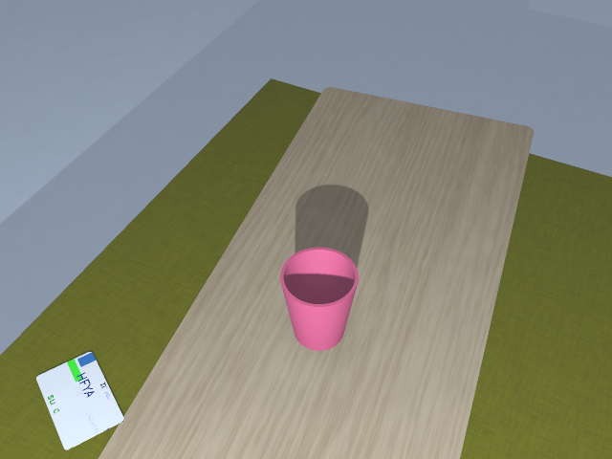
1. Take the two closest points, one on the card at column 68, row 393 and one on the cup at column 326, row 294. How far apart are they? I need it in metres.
about 0.171 meters
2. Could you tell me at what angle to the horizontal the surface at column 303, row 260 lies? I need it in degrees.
about 82 degrees
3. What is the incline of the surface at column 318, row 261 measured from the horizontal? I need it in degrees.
about 82 degrees
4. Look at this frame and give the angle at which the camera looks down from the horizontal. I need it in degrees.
about 46 degrees
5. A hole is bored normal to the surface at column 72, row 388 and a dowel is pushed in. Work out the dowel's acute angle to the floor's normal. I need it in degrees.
about 0 degrees
